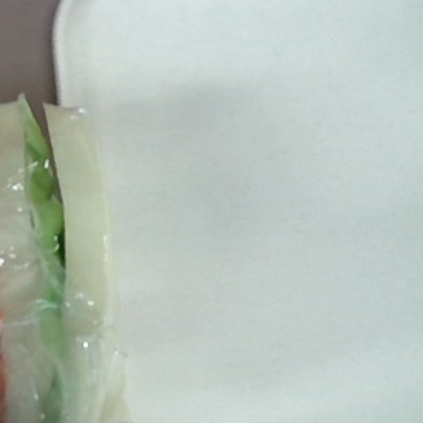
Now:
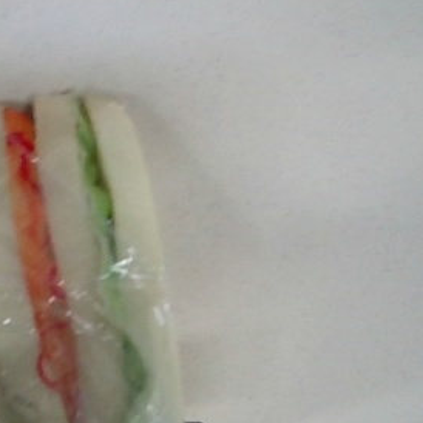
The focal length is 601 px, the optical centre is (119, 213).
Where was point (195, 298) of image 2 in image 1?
[287, 280]
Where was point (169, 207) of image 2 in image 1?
[274, 212]
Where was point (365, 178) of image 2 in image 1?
[415, 198]
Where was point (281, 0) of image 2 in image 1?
[365, 71]
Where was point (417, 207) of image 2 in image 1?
out of view
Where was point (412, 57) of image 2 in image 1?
out of view
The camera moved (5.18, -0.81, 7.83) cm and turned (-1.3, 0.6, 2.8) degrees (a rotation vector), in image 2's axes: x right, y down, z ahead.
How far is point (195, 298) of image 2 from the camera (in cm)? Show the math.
Match in image 1: (287, 280)
Lens distortion: small
Corrected for the turn = (287, 280) rotated by (1.3, -0.6, -2.8) degrees = (283, 258)
Disparity in x = 283 - 195 = 88 px
Pixels from centre = 283 - 119 = 164 px
Depth = (focal length * move right - pixels from centre * move ahead) / disparity = (601 * 5.18 - 164 * 7.83) / 88 = (3113.18 - 1284.12) / 88 = 1829.06 / 88 = 20.8 cm
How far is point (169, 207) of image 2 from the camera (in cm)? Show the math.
Match in image 1: (274, 212)
Lens distortion: small
Corrected for the turn = (274, 212) rotated by (1.3, -0.6, -2.8) degrees = (267, 191)
Disparity in x = 267 - 169 = 98 px
Pixels from centre = 267 - 119 = 148 px
Depth = (focal length * move right - pixels from centre * move ahead) / disparity = (601 * 5.18 - 148 * 7.83) / 98 = (3113.18 - 1158.84) / 98 = 1954.34 / 98 = 19.9 cm
